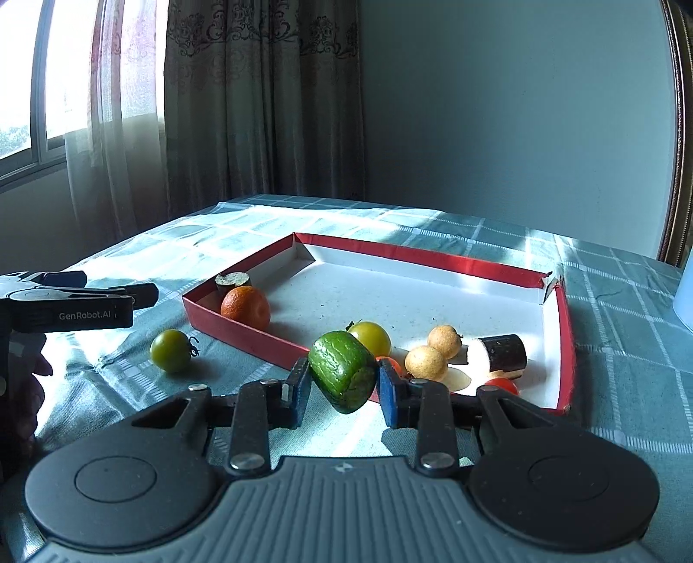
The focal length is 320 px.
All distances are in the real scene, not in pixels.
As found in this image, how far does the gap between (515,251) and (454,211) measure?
79.3 centimetres

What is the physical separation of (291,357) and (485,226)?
468 mm

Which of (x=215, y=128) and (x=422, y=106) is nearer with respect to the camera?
(x=215, y=128)

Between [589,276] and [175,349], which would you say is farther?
[589,276]

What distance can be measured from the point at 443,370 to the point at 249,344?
146mm

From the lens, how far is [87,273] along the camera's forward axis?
0.41 m

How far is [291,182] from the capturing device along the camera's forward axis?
112.7 cm

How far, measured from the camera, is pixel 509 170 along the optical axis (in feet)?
3.15

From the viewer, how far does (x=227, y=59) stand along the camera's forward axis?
31.25 inches

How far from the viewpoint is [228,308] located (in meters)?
0.25

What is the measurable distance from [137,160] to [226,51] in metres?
0.45

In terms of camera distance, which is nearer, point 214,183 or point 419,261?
point 419,261

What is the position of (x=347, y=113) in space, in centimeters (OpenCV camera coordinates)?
(2.0, -75.5, 125.9)

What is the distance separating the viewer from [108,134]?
682 millimetres

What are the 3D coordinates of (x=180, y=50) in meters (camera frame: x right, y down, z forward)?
(-0.520, -0.762, 0.732)

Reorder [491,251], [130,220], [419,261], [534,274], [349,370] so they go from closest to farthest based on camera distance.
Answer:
[349,370] < [534,274] < [419,261] < [491,251] < [130,220]

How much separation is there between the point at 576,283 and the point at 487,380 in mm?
261

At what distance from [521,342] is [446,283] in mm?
145

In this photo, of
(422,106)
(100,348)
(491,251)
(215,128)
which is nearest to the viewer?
(100,348)

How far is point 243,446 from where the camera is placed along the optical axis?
0.199 ft

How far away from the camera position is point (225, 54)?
79.2 cm

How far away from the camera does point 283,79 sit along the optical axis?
94.8 centimetres

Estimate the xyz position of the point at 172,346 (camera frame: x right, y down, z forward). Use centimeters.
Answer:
(-13.2, 4.6, 22.4)
